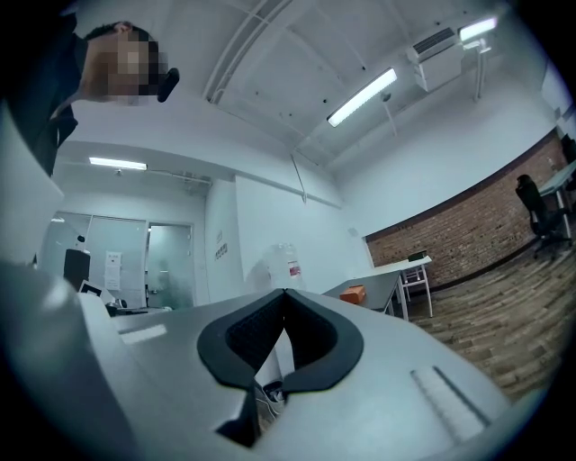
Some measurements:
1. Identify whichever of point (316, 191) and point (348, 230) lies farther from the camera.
Point (348, 230)
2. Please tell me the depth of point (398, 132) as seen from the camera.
1.83 metres
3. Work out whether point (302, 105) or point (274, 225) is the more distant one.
Point (302, 105)
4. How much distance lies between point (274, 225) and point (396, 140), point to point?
2.70 metres
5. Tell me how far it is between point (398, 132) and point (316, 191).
2.03 metres
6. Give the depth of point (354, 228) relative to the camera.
2.38 metres
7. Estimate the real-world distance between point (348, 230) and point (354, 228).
0.11 metres
